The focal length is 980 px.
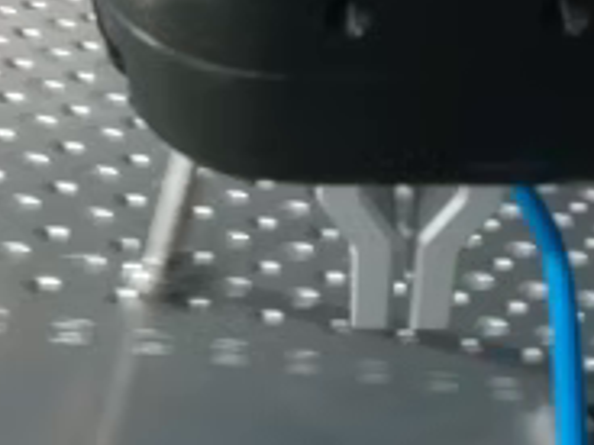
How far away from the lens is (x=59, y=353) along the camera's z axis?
0.24 m

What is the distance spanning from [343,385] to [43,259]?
0.09 meters

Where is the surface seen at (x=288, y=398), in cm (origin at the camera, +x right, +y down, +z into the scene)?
(-0.2, 4.4, 24.6)

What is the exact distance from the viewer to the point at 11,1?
1.159ft

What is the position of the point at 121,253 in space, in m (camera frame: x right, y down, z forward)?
(-0.048, 0.008, 0.270)

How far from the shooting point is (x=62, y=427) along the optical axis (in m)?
0.22

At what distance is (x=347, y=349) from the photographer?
0.871 feet

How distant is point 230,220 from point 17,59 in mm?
95

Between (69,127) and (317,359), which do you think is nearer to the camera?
(317,359)

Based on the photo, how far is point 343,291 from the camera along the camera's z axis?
0.28 metres

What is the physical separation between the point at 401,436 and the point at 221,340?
53 mm

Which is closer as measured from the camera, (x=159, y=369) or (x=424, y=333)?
(x=159, y=369)

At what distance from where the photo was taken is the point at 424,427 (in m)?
0.25

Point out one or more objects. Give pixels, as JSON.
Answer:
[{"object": "cable", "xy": [563, 404]}]

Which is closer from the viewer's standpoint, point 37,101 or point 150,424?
point 150,424

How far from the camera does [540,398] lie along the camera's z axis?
0.27 metres

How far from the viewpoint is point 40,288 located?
25.5 centimetres
